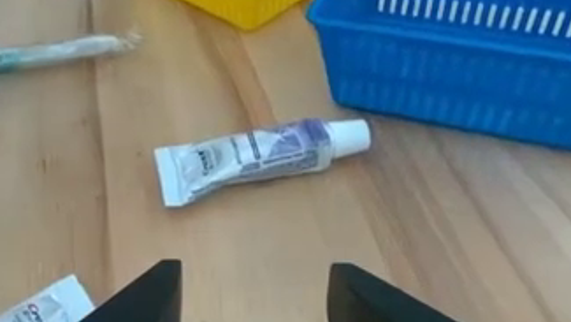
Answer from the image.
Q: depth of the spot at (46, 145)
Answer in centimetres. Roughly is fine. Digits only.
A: 29
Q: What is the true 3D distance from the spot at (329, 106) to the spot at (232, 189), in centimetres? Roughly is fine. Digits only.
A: 8
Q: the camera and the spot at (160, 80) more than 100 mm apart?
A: Yes.
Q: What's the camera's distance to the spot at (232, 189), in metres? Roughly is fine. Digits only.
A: 0.27
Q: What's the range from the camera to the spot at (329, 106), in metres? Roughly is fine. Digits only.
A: 0.31
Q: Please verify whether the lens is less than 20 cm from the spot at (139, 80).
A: No.
